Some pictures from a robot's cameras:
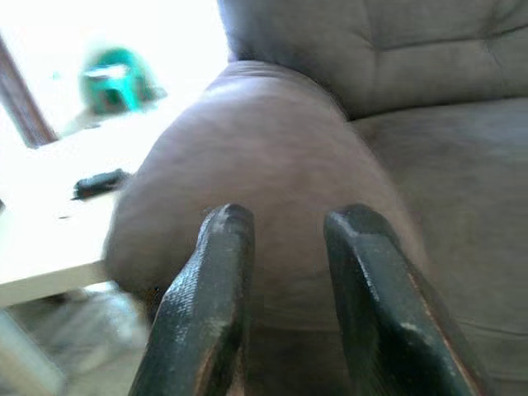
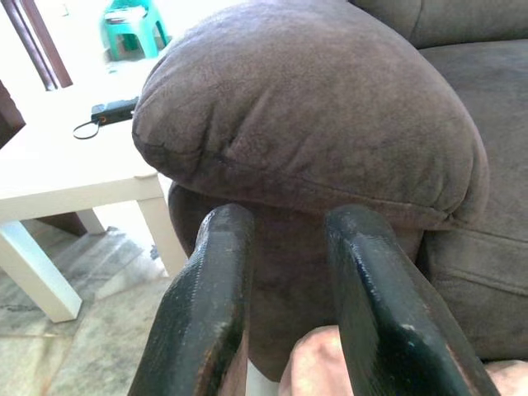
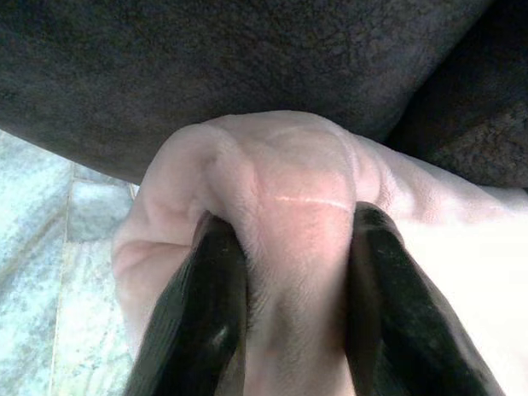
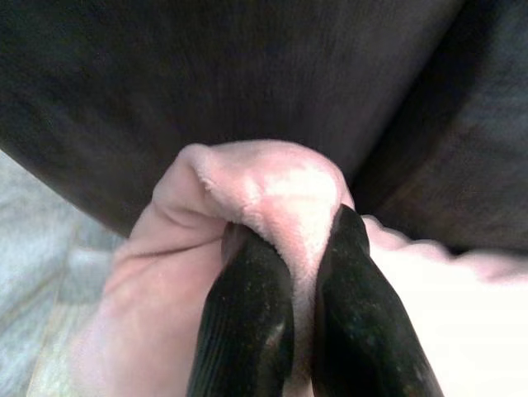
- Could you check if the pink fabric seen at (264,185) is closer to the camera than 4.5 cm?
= nope
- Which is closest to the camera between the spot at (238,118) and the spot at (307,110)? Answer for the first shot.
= spot at (238,118)
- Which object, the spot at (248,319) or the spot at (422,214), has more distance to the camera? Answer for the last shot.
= spot at (422,214)
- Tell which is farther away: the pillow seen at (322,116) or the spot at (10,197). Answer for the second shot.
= spot at (10,197)
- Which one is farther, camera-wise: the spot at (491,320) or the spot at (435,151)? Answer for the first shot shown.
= spot at (435,151)
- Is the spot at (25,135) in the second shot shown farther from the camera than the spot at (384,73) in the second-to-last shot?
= yep
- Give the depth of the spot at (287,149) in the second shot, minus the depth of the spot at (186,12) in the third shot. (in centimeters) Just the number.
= 10.4
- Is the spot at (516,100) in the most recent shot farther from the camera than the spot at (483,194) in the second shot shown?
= nope
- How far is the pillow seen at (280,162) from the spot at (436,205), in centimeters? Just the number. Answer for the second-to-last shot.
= 7.6
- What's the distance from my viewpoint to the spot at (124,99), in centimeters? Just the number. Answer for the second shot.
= 73.5
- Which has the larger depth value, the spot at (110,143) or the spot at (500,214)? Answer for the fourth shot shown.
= spot at (110,143)
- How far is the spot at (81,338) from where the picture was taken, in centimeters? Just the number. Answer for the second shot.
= 72.2
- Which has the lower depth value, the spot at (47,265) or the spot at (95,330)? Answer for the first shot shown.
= spot at (47,265)
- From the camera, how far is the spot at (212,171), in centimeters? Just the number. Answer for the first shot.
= 24.5
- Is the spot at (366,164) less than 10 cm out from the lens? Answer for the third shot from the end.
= nope
